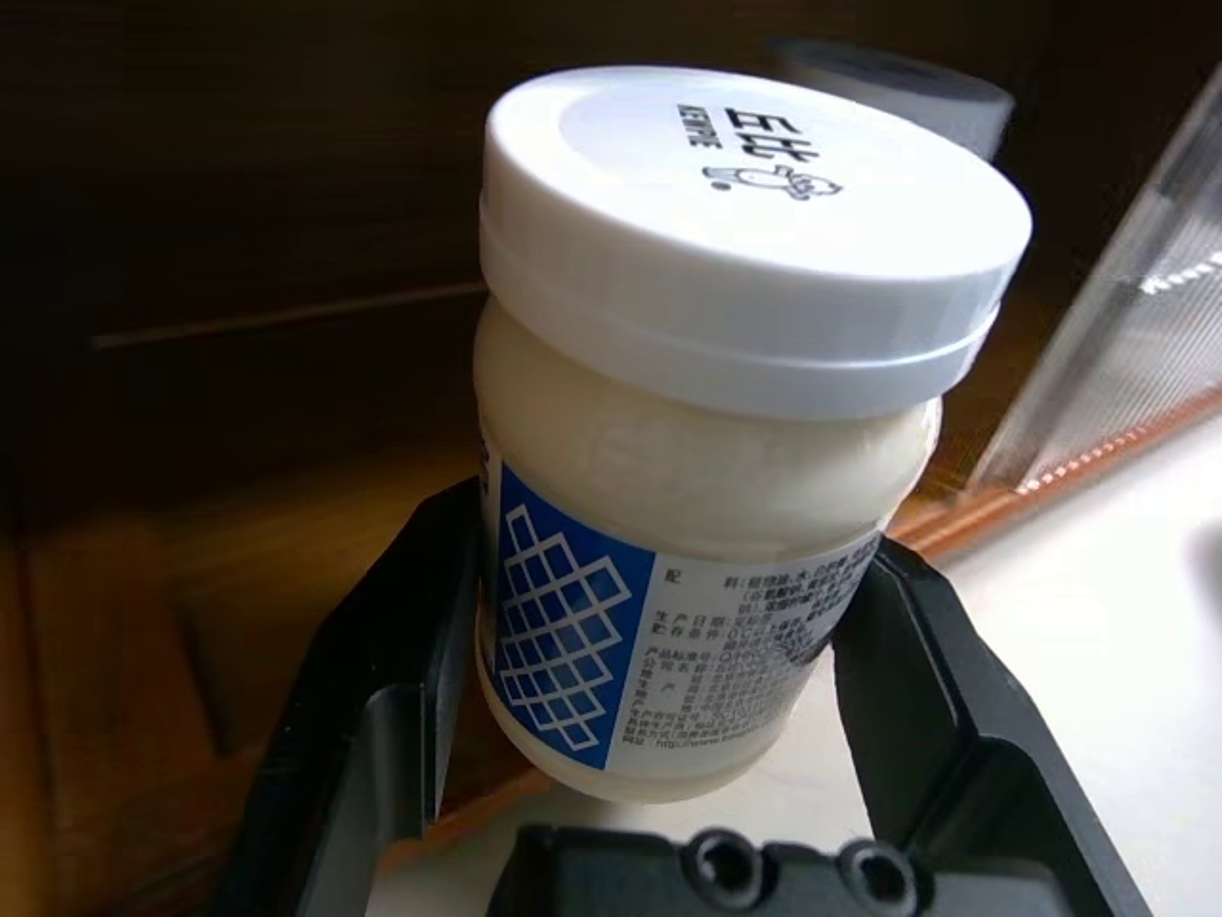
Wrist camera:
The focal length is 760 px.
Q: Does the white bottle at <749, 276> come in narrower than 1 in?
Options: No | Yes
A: No
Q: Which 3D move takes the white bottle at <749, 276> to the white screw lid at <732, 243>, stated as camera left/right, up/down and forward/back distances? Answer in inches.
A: left by 0.0 in, up by 0.1 in, forward by 0.0 in
